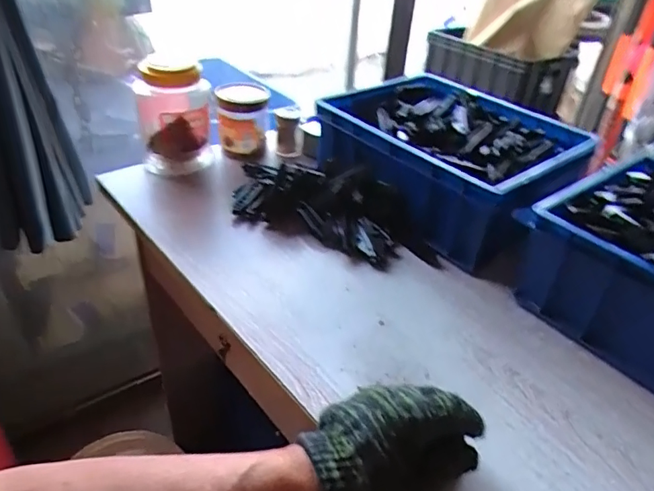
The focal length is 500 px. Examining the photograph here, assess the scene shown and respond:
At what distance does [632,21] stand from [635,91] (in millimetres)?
297

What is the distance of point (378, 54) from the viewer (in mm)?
1453

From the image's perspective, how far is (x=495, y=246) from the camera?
0.655 metres

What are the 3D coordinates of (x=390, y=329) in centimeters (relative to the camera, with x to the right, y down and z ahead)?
(7.1, 9.4, 55.3)

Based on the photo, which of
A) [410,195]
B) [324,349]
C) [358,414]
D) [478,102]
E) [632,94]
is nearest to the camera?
[358,414]

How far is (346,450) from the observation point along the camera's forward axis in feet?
1.248

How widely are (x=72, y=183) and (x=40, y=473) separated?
0.511m

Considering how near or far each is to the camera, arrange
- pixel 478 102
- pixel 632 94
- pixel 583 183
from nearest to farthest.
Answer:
pixel 583 183, pixel 478 102, pixel 632 94

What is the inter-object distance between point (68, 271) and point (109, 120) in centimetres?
41.6

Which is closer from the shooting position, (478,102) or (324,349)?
(324,349)

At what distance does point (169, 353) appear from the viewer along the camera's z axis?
4.272 ft

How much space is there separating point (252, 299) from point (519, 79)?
212.0 centimetres

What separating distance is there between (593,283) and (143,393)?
112.6 cm

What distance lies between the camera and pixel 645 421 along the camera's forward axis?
0.465 metres

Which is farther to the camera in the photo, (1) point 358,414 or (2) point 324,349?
(2) point 324,349

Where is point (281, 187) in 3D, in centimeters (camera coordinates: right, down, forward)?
(-6.3, -8.2, 69.8)

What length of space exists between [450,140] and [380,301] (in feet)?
0.974

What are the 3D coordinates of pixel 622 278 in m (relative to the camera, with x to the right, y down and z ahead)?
(0.288, 0.032, 0.483)

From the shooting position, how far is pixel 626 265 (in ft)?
1.556

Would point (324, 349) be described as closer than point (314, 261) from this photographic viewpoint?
Yes

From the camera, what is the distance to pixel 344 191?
694 mm

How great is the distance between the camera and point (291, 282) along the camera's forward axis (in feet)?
2.033

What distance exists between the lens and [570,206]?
1.759ft
